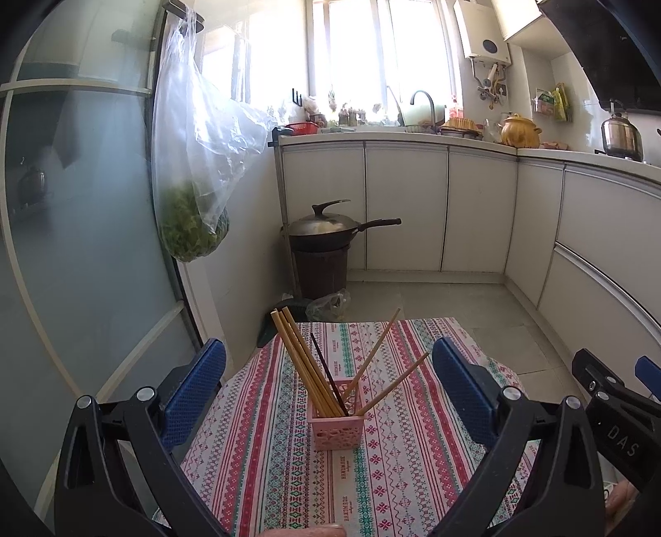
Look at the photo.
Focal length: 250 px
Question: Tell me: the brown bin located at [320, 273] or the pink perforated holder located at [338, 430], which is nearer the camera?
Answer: the pink perforated holder

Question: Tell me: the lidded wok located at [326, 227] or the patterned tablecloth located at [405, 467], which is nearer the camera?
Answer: the patterned tablecloth

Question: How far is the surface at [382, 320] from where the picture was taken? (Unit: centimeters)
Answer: 108.1 centimeters

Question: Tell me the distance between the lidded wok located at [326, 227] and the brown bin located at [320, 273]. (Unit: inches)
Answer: 8.1 inches

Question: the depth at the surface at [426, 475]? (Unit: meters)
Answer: 0.263 meters

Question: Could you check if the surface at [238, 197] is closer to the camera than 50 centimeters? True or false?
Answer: false

